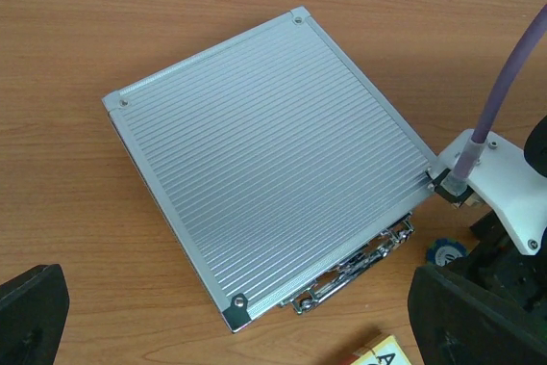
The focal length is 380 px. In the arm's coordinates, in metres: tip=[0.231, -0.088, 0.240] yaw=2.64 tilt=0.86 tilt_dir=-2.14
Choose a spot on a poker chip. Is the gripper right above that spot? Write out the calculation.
Poker chip: at (445, 249)
Spot straight below the gripper: (220, 308)
Gap right in the image: about 0.199 m
Gap up in the image: about 0.049 m
Image right, in the arm's axes = (cos(yaw), sin(yaw)) = (cos(2.64), sin(2.64)) = (-0.877, 0.481)
Image up, in the arm's axes = (-sin(yaw), cos(yaw)) = (-0.481, -0.877)
Move = gap right * image right + gap up * image up = 0.199 * (-0.877, 0.481) + 0.049 * (-0.481, -0.877) = (-0.198, 0.053) m
Goal = tip + move = (0.231, -0.088) + (-0.198, 0.053) = (0.033, -0.035) m
Length of the move = sqrt((-0.198)^2 + 0.053^2) = 0.205 m
Lined up (within 0.02 m)? 0.205 >= 0.02, so no
